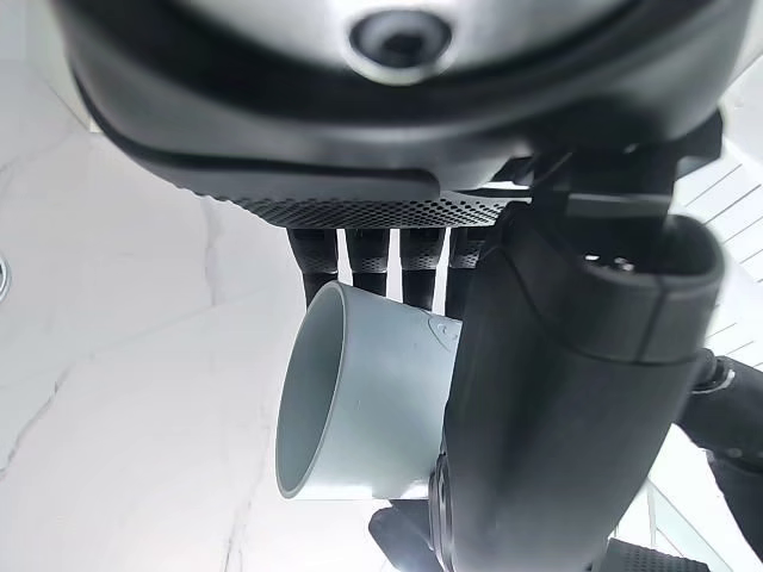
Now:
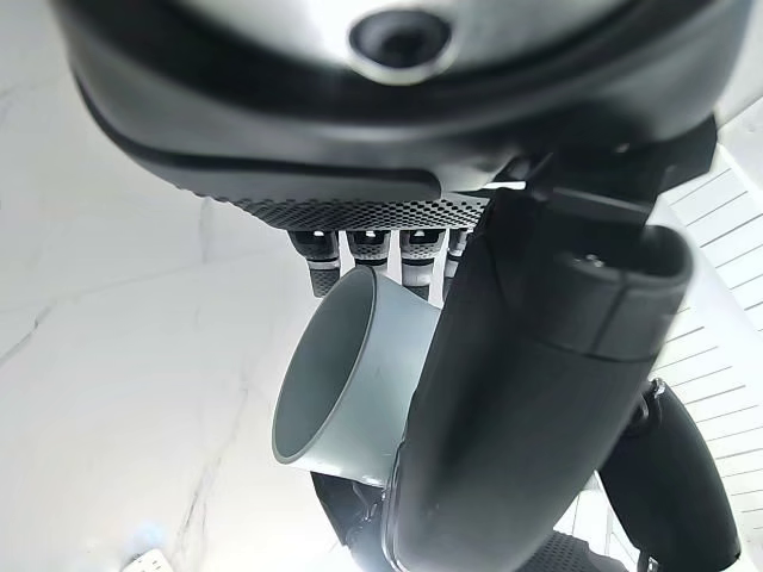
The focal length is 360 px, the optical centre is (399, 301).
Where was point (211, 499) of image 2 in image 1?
[246, 546]
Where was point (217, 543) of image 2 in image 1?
out of view
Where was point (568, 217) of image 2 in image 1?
on the gripper
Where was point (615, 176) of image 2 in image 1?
on the gripper
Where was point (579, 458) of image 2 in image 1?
on the gripper
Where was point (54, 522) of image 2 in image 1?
out of view
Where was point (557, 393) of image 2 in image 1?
on the gripper
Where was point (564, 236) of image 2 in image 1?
on the gripper
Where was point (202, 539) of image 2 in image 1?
out of view
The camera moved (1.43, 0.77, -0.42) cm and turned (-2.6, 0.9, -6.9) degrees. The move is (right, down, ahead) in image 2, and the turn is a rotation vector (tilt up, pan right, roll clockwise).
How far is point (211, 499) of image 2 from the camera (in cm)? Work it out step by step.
Same point in image 1: (246, 546)
Lens distortion: small
With the camera's turn undone = (246, 546) rotated by (2.6, -0.9, 6.9) degrees = (217, 505)
Shift in x = 217 - 211 = 6 px, too small to triangulate
Depth ≈ 74.3 cm
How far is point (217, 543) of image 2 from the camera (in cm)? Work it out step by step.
Same point in image 1: out of view, so can't triangulate
Depth ≈ 71.5 cm
